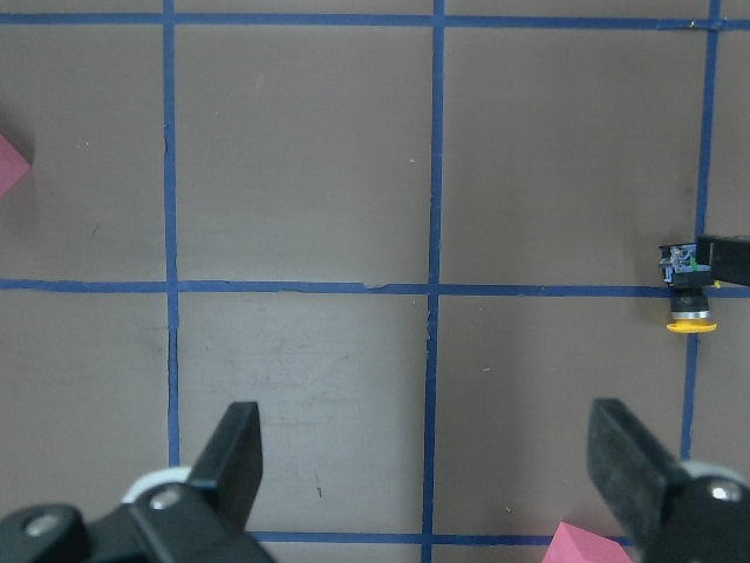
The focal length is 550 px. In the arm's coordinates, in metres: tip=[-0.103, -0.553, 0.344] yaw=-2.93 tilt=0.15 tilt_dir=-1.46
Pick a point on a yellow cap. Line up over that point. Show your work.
Yellow cap: at (683, 325)
Going straight down, the gripper lands at: (400, 300)
Offset right in the image ≈ 0.249 m
Offset up in the image ≈ -0.023 m
Image right, in the arm's axes = (cos(yaw), sin(yaw)) = (cos(-2.93), sin(-2.93)) = (-0.978, -0.210)
Image up, in the arm's axes = (-sin(yaw), cos(yaw)) = (0.210, -0.978)
Move = offset right · image right + offset up · image up = 0.249 · (-0.978, -0.210) + (-0.023) · (0.210, -0.978) = (-0.248, -0.030) m
Target = tip + move = (-0.103, -0.553) + (-0.248, -0.030) = (-0.351, -0.583) m
Length of the move = √((-0.248)² + (-0.030)²) = 0.250 m
Lined up before the move (within 0.02 m)? 0.250 ≥ 0.02, so no
